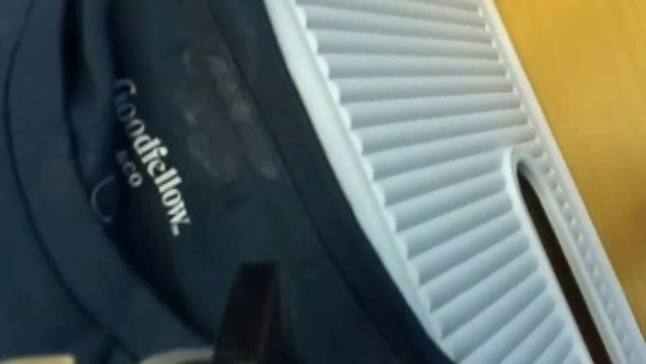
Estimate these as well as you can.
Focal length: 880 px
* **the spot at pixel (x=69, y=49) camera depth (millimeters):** 202
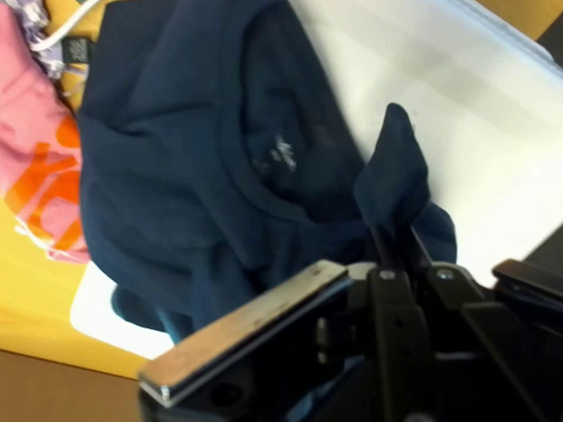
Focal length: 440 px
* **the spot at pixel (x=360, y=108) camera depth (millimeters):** 261
